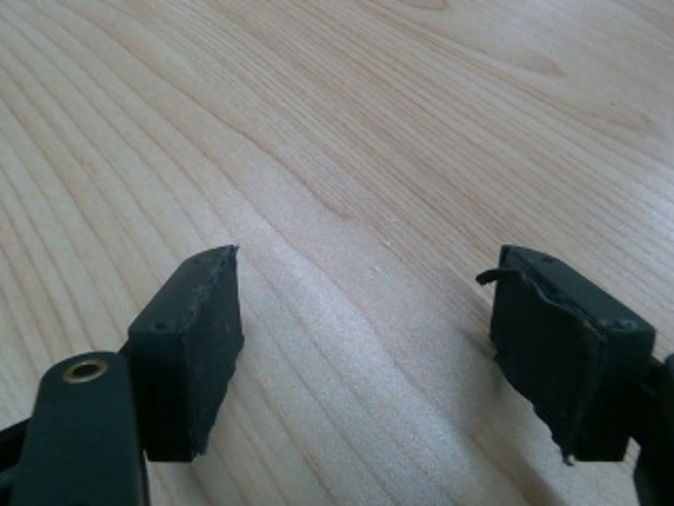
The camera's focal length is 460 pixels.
The distance from the camera to the table at (327, 127) comes out to 14.2 cm.
The distance from the camera to the surface at (508, 460) comes out to 9.4 cm.
The distance from the camera to the surface at (597, 131) comes out to 14.2 cm.
